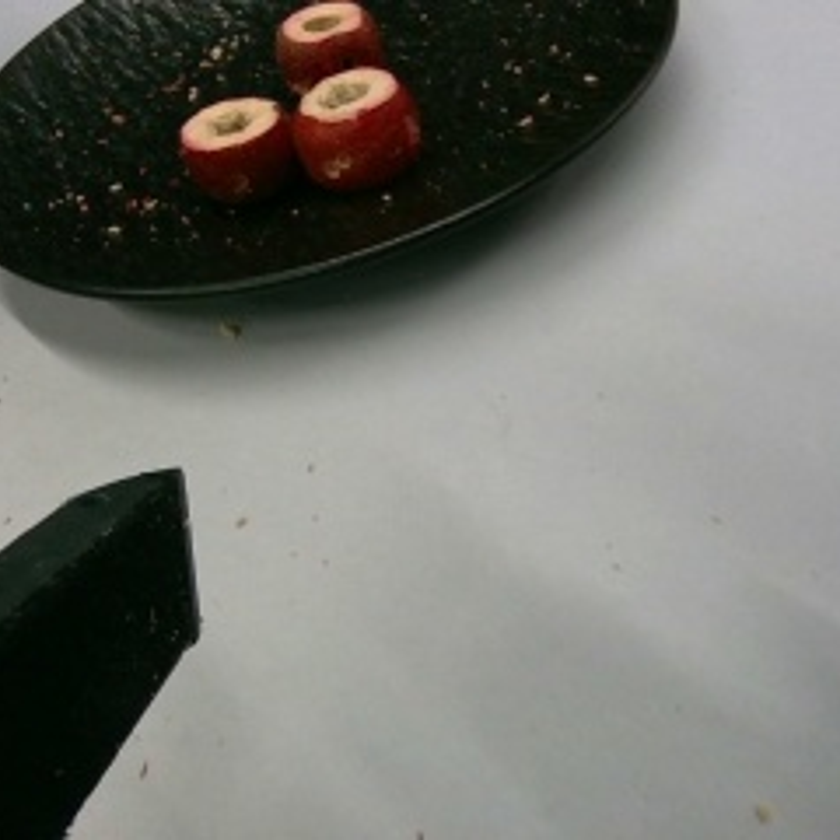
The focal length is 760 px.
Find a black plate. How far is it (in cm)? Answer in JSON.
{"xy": [526, 71], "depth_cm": 20.2}
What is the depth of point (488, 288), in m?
0.174
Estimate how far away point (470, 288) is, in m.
0.175
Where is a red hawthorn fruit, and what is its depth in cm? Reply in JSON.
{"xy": [355, 124], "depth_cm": 17.4}
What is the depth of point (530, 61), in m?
0.204
